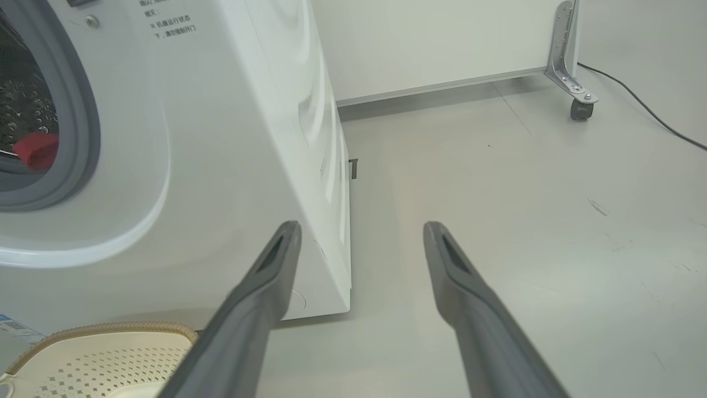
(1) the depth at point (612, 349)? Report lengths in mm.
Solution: About 381 mm.
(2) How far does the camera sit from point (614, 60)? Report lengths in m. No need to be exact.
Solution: About 0.91 m.
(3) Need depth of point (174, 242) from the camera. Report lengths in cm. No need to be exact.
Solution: About 33 cm.
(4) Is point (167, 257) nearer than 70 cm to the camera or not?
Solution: Yes.
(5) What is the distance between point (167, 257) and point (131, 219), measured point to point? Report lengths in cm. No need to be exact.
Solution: About 5 cm.
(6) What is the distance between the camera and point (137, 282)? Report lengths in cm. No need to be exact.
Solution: About 37 cm.
